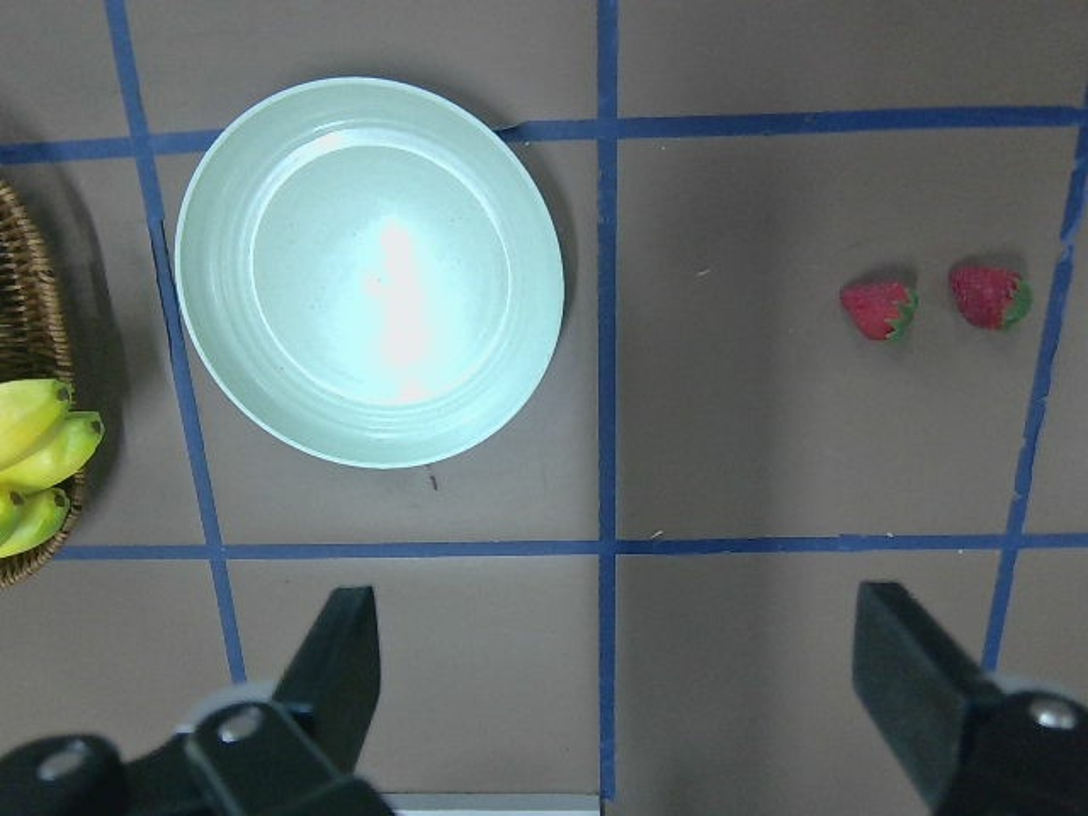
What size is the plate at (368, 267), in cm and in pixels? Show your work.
Physical size: about 19.5 cm
Edge pixels: (368, 79), (368, 466)
Size in the image = 466 - 79 = 387 px
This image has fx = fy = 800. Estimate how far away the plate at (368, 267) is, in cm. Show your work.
Distance from the camera = focal length * physical size / size in the image = 800 * 19.5 / 387 = 40.3 cm
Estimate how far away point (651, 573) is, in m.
0.483
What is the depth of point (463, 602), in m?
0.492
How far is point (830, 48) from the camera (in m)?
0.382
